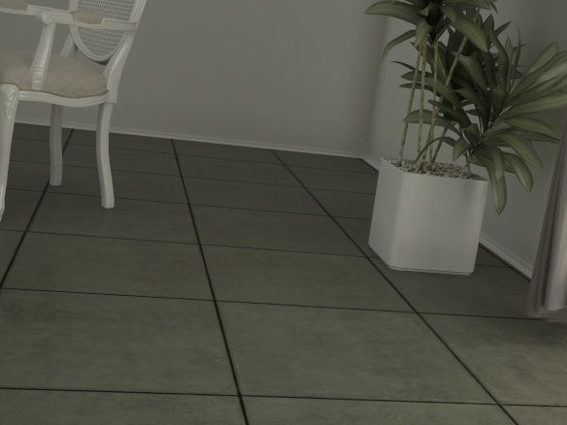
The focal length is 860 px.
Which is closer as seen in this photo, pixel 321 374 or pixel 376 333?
pixel 321 374

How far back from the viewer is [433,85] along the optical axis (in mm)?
3022

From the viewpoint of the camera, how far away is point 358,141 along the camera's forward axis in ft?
18.2

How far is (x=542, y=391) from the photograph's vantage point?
7.00 ft

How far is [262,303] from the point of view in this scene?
2527 millimetres

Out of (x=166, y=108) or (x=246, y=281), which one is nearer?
(x=246, y=281)

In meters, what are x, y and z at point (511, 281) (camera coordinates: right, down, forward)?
(0.83, 0.25, 3.09)

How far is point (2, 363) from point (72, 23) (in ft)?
4.81

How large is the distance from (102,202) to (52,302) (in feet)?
3.68

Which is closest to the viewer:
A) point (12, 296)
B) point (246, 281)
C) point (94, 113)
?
point (12, 296)

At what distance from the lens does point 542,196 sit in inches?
125

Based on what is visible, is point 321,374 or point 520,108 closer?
point 321,374

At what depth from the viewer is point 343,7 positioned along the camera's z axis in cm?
531

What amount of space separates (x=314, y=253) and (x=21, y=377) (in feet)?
4.71

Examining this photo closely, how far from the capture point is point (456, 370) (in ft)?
7.23

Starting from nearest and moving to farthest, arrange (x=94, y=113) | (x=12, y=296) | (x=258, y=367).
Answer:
(x=258, y=367)
(x=12, y=296)
(x=94, y=113)

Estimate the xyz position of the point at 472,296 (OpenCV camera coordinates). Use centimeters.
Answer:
(63, 28, 285)

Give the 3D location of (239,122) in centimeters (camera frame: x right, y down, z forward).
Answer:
(-28, -56, 538)

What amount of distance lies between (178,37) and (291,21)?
2.31 feet

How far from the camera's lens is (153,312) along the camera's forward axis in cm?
234

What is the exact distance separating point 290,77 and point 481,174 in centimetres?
194

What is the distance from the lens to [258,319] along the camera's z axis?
2387mm

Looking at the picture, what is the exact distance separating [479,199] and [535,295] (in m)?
0.63
